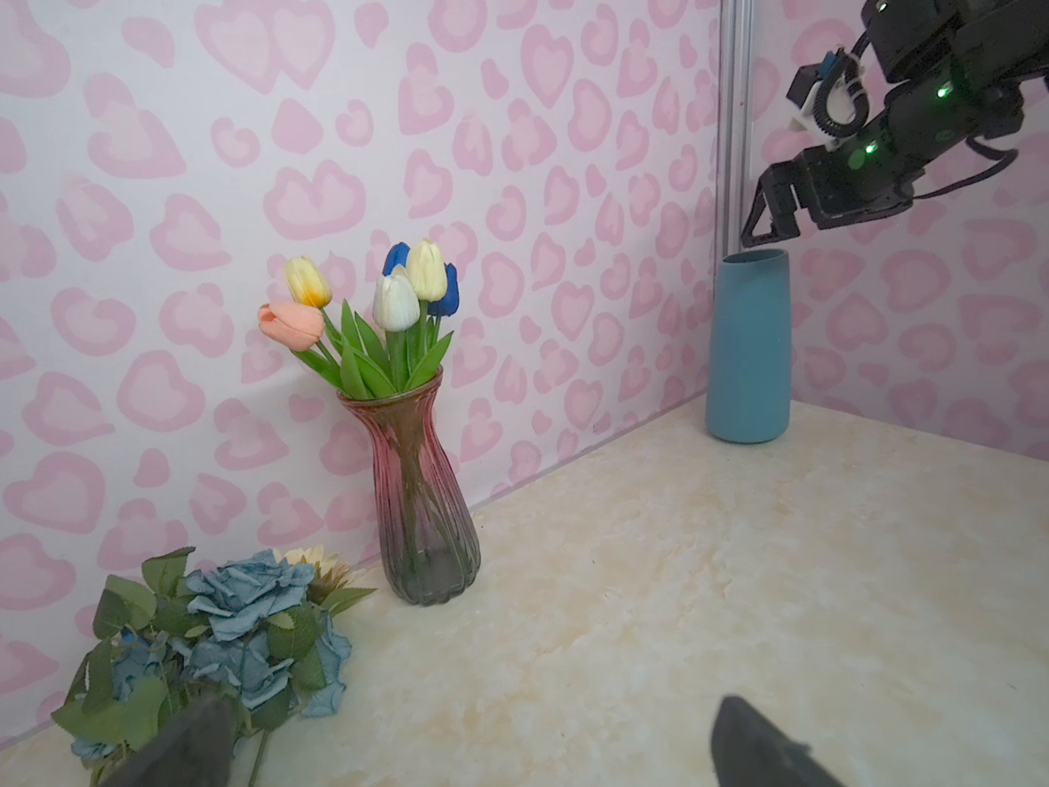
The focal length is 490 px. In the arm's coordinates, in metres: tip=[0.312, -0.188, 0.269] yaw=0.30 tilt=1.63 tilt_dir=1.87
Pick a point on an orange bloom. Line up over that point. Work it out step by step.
Orange bloom: at (294, 323)
Spot straight below the gripper: below the image
Error right in the image ~ -0.119 m
Error up in the image ~ 0.304 m
Image right, in the arm's axes = (cos(yaw), sin(yaw)) = (cos(0.30), sin(0.30)) = (0.955, 0.296)
Image up, in the arm's axes = (-sin(yaw), cos(yaw)) = (-0.296, 0.955)
Move = error right * image right + error up * image up = -0.119 * (0.955, 0.296) + 0.304 * (-0.296, 0.955) = (-0.204, 0.255) m
Goal = tip + move = (0.312, -0.188) + (-0.204, 0.255) = (0.108, 0.067) m
Length of the move = sqrt((-0.204)**2 + 0.255**2) = 0.327 m
Lined up already (within 0.02 m)? 0.327 >= 0.02, so no
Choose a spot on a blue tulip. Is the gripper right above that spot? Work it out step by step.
Blue tulip: at (446, 305)
Spot straight below the gripper: below the image
Error right in the image ~ -0.010 m
Error up in the image ~ 0.386 m
Image right, in the arm's axes = (cos(yaw), sin(yaw)) = (cos(0.30), sin(0.30)) = (0.955, 0.296)
Image up, in the arm's axes = (-sin(yaw), cos(yaw)) = (-0.296, 0.955)
Move = error right * image right + error up * image up = -0.010 * (0.955, 0.296) + 0.386 * (-0.296, 0.955) = (-0.124, 0.366) m
Goal = tip + move = (0.312, -0.188) + (-0.124, 0.366) = (0.188, 0.178) m
Length of the move = sqrt((-0.124)**2 + 0.366**2) = 0.386 m
Lined up (within 0.02 m)? 0.386 >= 0.02, so no
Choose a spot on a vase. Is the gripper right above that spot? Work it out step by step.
Vase: at (427, 523)
Spot straight below the gripper: below the image
Error right in the image ~ -0.066 m
Error up in the image ~ 0.353 m
Image right, in the arm's axes = (cos(yaw), sin(yaw)) = (cos(0.30), sin(0.30)) = (0.955, 0.296)
Image up, in the arm's axes = (-sin(yaw), cos(yaw)) = (-0.296, 0.955)
Move = error right * image right + error up * image up = -0.066 * (0.955, 0.296) + 0.353 * (-0.296, 0.955) = (-0.168, 0.318) m
Goal = tip + move = (0.312, -0.188) + (-0.168, 0.318) = (0.144, 0.130) m
Length of the move = sqrt((-0.168)**2 + 0.318**2) = 0.360 m
Lined up (within 0.02 m)? 0.360 >= 0.02, so no
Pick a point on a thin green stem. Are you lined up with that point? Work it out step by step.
Thin green stem: at (265, 731)
Spot straight below the gripper: below the image
Error right in the image ~ -0.206 m
Error up in the image ~ 0.215 m
Image right, in the arm's axes = (cos(yaw), sin(yaw)) = (cos(0.30), sin(0.30)) = (0.955, 0.296)
Image up, in the arm's axes = (-sin(yaw), cos(yaw)) = (-0.296, 0.955)
Move = error right * image right + error up * image up = -0.206 * (0.955, 0.296) + 0.215 * (-0.296, 0.955) = (-0.260, 0.144) m
Goal = tip + move = (0.312, -0.188) + (-0.260, 0.144) = (0.052, -0.044) m
Length of the move = sqrt((-0.260)**2 + 0.144**2) = 0.297 m
Lined up (within 0.02 m)? 0.297 >= 0.02, so no
